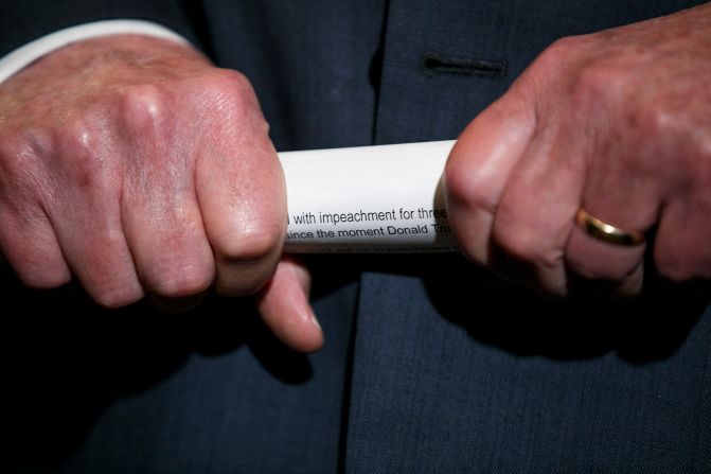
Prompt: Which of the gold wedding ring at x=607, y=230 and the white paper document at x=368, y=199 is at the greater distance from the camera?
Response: The white paper document.

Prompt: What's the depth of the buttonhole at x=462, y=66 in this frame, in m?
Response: 0.258 m.

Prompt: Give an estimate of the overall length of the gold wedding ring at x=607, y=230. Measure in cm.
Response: 1.9 cm.

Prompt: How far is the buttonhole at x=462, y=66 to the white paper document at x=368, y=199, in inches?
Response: 2.4 in.

